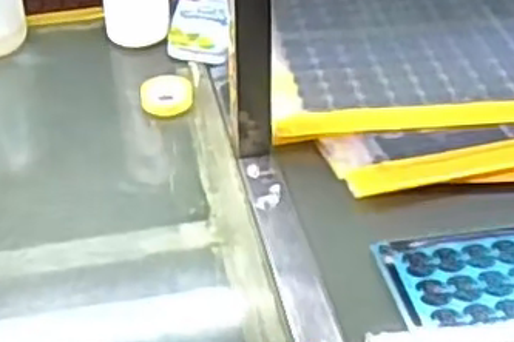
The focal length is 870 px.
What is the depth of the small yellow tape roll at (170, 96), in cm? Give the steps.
Edges: (139, 96), (194, 96)
Real size ≈ 5.0 cm
Size in the image = 194 - 139 = 55 px
Depth = focal length · real size / size in the image = 870 · 5.0 / 55 = 79.1 cm
